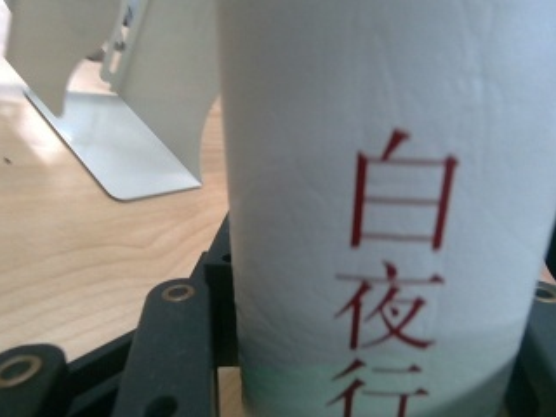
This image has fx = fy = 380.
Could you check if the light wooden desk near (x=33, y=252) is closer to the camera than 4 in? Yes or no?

no

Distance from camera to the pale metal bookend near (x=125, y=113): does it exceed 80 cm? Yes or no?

no

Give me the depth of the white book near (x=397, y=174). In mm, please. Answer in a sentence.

From where the picture was taken, the white book near (x=397, y=174) is about 47 mm away.

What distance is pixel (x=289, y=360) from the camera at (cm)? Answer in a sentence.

From where the picture was taken, pixel (x=289, y=360) is about 6.3 cm away.

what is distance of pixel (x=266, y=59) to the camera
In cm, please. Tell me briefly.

Pixel (x=266, y=59) appears at a camera distance of 4.5 cm.

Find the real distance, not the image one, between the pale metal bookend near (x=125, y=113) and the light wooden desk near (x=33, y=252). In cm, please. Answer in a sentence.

The straight-line distance between the pale metal bookend near (x=125, y=113) and the light wooden desk near (x=33, y=252) is 18.1 cm.

